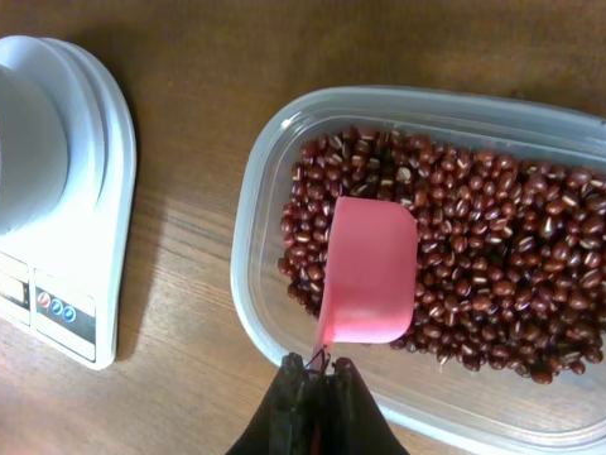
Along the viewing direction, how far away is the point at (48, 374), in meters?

0.359m.

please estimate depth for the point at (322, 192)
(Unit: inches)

6.9in.

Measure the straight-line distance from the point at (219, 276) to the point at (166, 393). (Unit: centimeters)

10.4cm.

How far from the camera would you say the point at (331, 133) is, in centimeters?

17.0cm.

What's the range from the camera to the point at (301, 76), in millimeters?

235mm.

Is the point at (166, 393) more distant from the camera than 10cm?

Yes.

